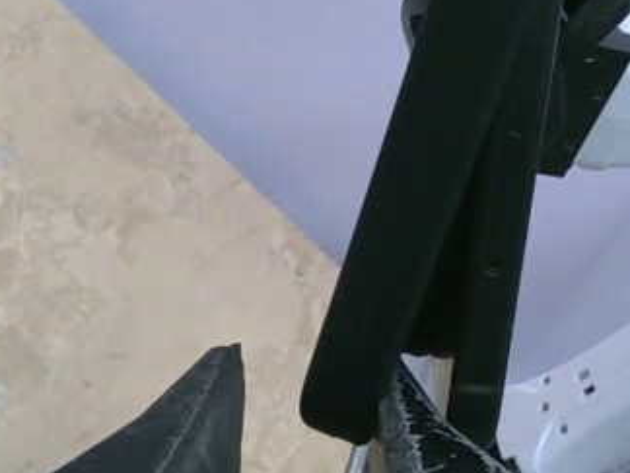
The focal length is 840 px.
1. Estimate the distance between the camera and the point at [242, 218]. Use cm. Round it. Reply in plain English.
I'd estimate 75 cm.
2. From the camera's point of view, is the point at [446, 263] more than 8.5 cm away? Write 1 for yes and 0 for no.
1
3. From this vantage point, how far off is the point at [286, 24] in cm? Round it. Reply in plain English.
Maybe 74 cm.
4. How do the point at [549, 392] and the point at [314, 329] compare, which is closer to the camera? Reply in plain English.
That's the point at [549, 392].
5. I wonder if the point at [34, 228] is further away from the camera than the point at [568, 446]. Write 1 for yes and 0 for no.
1
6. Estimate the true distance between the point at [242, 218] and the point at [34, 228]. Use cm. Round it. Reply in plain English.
roughly 22 cm
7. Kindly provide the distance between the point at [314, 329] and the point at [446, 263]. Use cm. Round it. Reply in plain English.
Roughly 61 cm.
